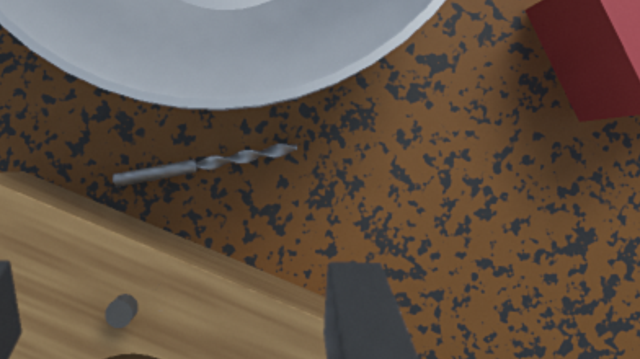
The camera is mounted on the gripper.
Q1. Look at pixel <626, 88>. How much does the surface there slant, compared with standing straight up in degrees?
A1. 0

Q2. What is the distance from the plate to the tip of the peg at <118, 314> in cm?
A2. 0.9

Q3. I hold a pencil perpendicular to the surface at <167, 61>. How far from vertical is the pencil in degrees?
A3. 52

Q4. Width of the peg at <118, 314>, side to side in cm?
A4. 0.8

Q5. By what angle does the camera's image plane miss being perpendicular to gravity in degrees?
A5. 6

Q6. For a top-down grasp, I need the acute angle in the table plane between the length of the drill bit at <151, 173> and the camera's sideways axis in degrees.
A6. 11

